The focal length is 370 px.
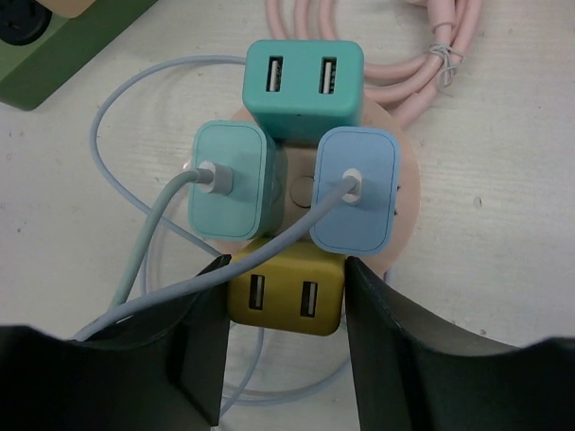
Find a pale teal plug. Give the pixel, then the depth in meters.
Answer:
[234, 193], 0.131 meters

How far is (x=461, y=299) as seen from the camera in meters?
0.19

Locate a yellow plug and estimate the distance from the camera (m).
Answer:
(285, 296), 0.124 m

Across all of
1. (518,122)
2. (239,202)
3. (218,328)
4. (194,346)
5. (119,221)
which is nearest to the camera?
(194,346)

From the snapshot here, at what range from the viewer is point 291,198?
6.57 inches

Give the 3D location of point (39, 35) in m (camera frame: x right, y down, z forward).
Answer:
(-0.128, -0.093, 0.192)

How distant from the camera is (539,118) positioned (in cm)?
18.2

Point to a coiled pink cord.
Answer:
(443,35)

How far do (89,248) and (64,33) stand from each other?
116 mm

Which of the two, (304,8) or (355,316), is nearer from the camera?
(355,316)

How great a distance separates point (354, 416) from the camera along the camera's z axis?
0.09 m

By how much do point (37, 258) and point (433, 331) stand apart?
0.23 metres

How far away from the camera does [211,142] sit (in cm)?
13.4

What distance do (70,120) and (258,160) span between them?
6.05 inches

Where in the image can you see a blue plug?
[357, 206]

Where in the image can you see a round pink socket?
(300, 190)

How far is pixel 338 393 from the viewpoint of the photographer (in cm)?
19.5

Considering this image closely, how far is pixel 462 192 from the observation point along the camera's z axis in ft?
0.61

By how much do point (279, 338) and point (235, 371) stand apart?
0.03 m

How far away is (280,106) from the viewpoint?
0.12m

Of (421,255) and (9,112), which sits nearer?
(421,255)

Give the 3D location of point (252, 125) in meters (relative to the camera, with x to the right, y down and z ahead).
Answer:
(-0.012, -0.032, 0.131)
